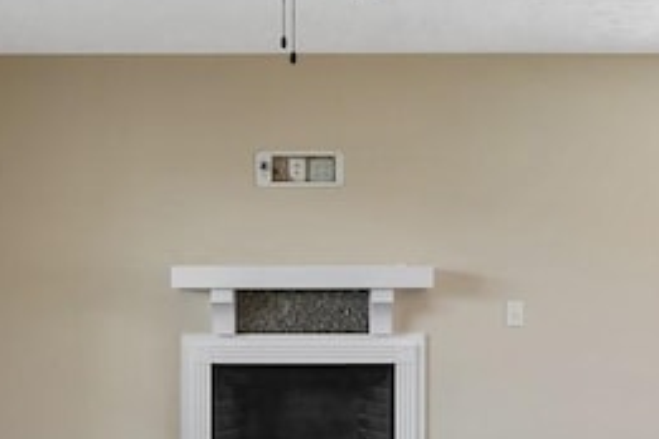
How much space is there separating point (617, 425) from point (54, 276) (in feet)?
9.23

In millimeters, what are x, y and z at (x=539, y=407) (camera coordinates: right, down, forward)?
(1013, 912, 3940)

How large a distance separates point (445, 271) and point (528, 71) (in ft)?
3.41

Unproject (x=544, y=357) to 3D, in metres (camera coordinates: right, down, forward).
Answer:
(1.04, 0.67, 3.96)

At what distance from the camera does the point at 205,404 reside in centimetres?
394

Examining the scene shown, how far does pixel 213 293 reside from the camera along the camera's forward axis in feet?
12.9

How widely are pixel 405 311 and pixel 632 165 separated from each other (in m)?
1.30

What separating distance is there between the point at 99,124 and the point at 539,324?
7.66 ft

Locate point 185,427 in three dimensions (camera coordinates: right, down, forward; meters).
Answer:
(-0.69, 1.00, 3.93)

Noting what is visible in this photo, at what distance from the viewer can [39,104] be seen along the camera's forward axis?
4.16 meters

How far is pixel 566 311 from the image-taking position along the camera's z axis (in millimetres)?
3976

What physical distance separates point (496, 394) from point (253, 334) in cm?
121

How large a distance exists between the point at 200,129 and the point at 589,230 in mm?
1940

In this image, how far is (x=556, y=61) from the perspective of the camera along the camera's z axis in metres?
4.09

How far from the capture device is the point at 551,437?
392 centimetres

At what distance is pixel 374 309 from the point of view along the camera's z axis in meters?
3.95

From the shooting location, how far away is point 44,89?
417 centimetres

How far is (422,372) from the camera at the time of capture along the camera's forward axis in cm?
394
